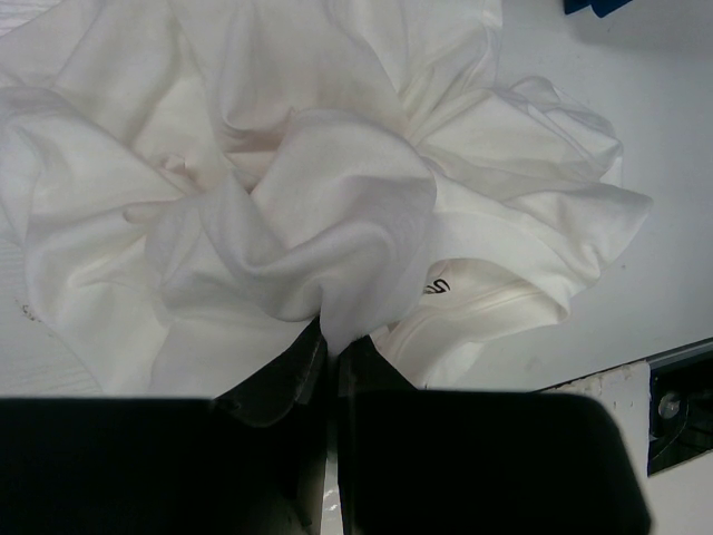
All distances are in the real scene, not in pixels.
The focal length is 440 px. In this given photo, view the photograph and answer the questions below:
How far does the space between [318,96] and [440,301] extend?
0.138 meters

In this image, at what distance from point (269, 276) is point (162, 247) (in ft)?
0.214

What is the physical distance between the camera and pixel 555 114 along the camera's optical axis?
0.924 feet

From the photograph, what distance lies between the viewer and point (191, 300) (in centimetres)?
18.8

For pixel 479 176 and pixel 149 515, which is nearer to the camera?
pixel 149 515

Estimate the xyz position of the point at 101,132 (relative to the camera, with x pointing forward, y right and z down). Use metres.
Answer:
(0.222, -0.129, -0.073)

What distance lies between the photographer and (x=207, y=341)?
19.6cm

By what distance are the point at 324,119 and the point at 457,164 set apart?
0.117 m

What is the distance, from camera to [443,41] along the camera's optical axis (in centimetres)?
29.0

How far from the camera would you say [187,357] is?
0.196 metres

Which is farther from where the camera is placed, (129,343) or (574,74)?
(574,74)

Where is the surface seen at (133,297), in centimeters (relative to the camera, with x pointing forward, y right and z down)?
(24.0, -12.1, 1.2)

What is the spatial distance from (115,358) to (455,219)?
19.9 cm

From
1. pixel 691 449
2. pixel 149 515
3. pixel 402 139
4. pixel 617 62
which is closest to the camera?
pixel 149 515

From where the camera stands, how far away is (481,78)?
309mm

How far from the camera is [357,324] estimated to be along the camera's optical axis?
129 millimetres

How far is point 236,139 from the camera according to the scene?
0.246 metres

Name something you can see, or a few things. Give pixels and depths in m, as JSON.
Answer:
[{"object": "t-shirt", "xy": [313, 213], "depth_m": 0.157}]
